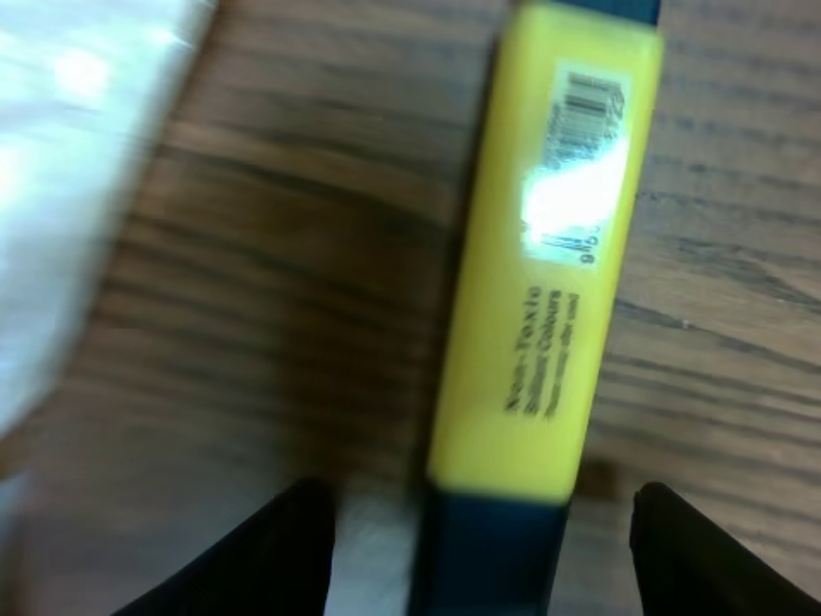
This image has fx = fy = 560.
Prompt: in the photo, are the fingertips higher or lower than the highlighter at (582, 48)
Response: The fingertips are lower in the photo.

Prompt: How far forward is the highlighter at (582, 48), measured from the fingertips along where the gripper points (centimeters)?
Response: Around 1.5 cm forward.

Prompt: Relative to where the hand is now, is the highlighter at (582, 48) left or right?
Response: From what I can see, right.

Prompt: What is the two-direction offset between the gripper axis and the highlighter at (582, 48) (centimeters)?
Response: Move 1.4 cm right and 7.2 cm up.

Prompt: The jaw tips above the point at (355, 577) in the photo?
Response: Yes.

